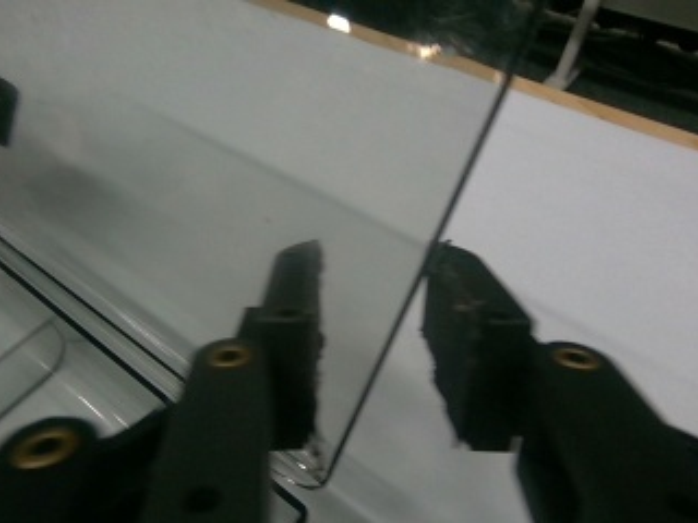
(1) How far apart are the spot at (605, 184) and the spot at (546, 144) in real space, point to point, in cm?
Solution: 4.3
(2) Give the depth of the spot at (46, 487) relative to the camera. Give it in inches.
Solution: 2.1
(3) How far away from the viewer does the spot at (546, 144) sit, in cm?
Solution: 30.1
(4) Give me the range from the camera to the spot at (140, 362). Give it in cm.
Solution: 18.7
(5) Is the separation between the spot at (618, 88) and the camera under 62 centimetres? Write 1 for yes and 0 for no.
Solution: 0
